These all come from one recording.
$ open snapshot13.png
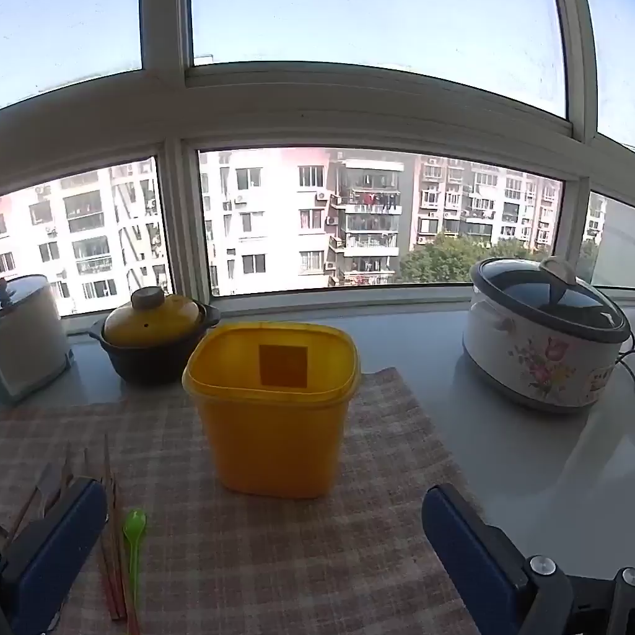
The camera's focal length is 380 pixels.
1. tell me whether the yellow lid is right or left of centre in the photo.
left
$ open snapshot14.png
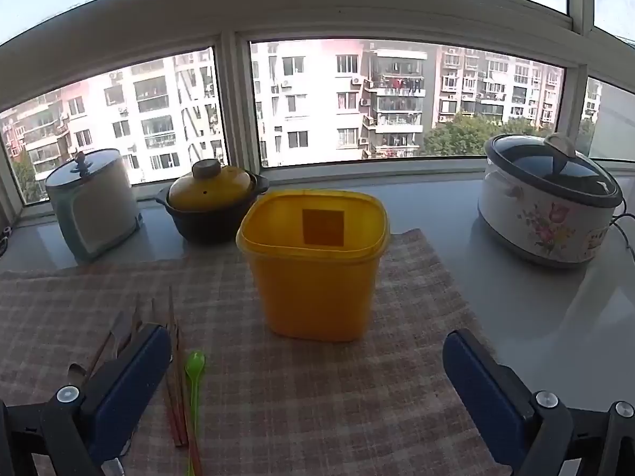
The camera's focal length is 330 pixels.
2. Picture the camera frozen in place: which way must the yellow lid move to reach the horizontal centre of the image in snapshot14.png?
right
